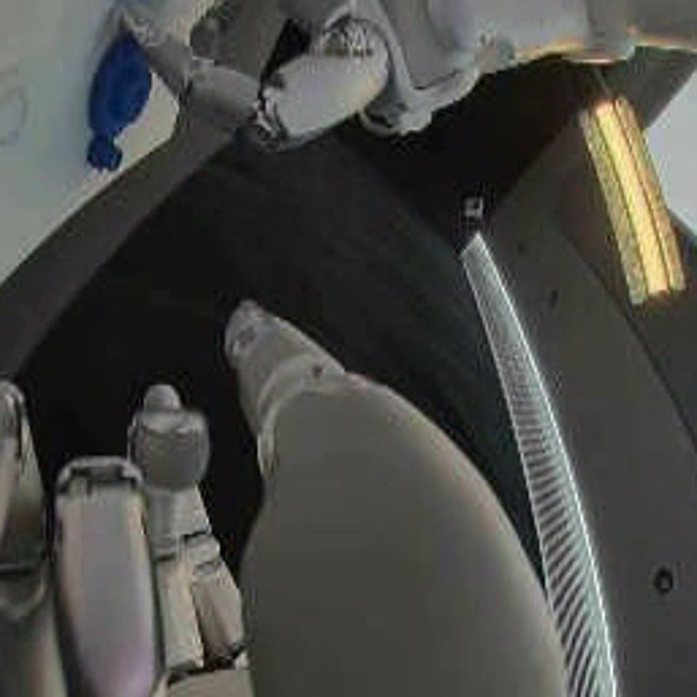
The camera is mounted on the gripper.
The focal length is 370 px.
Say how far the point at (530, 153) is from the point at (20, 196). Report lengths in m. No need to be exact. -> That's roughly 3.2 m.
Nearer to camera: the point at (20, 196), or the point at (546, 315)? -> Closer: the point at (20, 196)
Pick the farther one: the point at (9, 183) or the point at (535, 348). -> I'd go with the point at (535, 348).
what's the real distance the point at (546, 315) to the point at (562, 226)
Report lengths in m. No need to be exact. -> Estimated: 0.5 m.
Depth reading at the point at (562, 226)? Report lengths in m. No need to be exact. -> Depth: 2.1 m.
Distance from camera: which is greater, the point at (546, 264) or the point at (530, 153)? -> The point at (530, 153) is further away.
